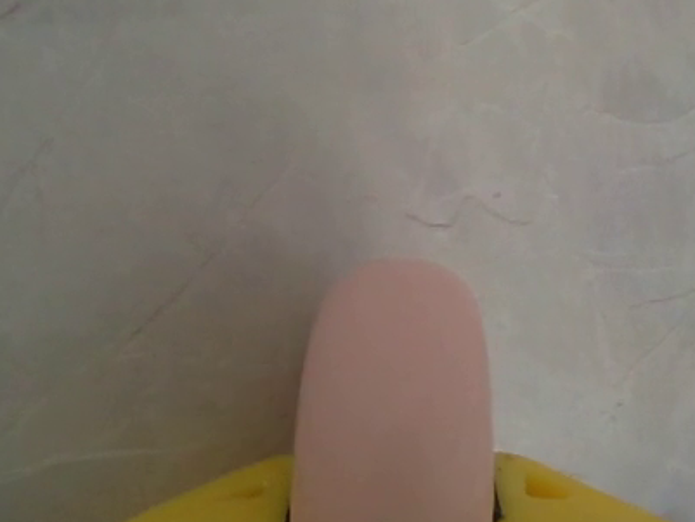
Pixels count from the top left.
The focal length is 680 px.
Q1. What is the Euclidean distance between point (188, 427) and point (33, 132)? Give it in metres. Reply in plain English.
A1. Straight-line distance, point (188, 427) to point (33, 132): 0.041 metres.

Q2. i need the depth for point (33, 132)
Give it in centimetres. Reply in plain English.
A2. The depth of point (33, 132) is 7.7 centimetres.

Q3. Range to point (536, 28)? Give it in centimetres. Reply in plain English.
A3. The range from the camera to point (536, 28) is 12.8 centimetres.

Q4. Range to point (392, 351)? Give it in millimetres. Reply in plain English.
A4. Looking through the camera, point (392, 351) is about 67 millimetres away.

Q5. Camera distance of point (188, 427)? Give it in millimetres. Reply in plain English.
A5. Point (188, 427) is at a depth of 91 millimetres.

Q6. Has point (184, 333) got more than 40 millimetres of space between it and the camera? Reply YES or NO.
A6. YES

